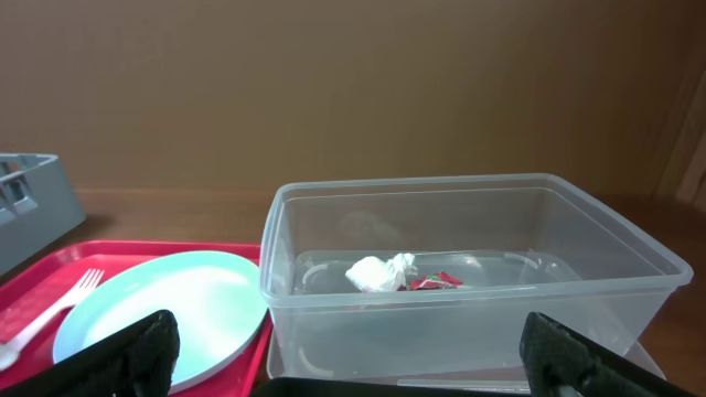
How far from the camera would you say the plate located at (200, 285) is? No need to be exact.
About 0.39 meters
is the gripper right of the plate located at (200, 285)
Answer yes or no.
Yes
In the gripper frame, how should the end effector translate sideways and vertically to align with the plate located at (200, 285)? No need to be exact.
0.16 meters left, 0.18 meters down
